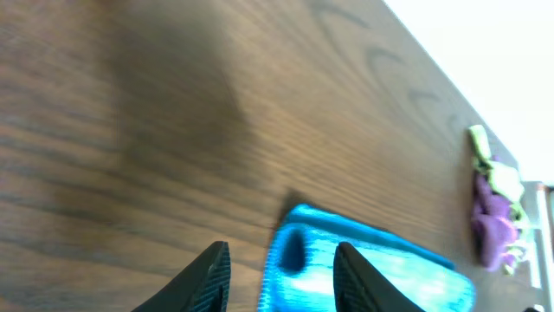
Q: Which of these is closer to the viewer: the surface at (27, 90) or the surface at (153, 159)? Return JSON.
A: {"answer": "surface at (27, 90)"}
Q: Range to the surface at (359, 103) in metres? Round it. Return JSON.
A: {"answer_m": 0.29}
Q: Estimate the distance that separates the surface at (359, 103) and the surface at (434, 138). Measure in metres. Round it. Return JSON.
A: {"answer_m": 0.19}
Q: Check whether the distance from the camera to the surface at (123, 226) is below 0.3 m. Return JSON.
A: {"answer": true}
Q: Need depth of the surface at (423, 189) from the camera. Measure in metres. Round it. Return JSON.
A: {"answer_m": 0.36}
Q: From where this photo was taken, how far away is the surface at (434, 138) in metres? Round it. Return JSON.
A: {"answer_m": 0.41}
